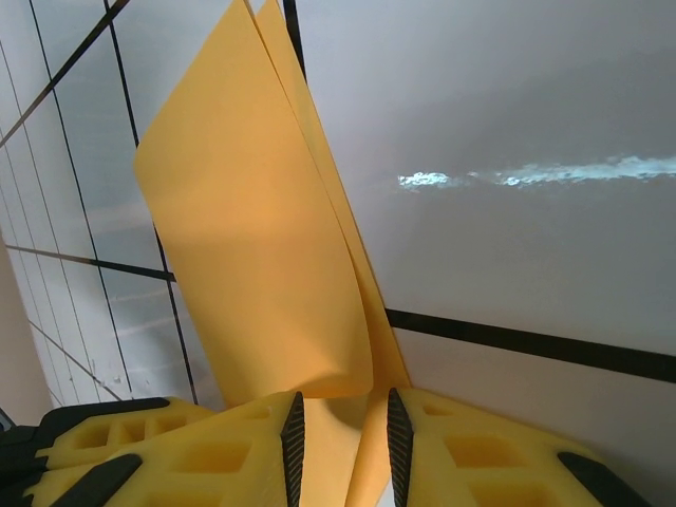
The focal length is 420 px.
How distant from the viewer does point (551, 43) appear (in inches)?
2.23

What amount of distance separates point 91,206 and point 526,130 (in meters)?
0.231

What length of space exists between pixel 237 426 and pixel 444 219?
0.172ft

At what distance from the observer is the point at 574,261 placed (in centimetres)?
6.1

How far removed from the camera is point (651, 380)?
58mm

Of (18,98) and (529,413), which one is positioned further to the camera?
(18,98)

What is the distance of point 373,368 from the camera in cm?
9.7

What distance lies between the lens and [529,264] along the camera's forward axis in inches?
2.61

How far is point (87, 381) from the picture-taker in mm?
359

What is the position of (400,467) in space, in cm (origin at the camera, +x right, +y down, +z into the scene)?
(1.2, 4.0, 7.9)

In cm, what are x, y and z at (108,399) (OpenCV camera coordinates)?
(-17.4, 10.8, 31.5)

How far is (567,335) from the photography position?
0.212 feet

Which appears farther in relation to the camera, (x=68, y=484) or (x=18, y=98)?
(x=18, y=98)

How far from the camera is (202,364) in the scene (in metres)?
0.169

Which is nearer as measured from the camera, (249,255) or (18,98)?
(249,255)

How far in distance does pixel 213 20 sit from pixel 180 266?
88 millimetres

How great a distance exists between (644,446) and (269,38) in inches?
4.12

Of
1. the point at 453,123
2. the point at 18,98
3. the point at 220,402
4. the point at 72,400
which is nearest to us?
the point at 453,123

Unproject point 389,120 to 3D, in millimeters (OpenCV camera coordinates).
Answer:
(10, -26, 78)

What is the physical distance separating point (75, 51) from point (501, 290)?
21.2 centimetres

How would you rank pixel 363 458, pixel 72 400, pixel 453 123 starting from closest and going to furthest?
pixel 453 123 < pixel 363 458 < pixel 72 400

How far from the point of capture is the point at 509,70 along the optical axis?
0.061 meters
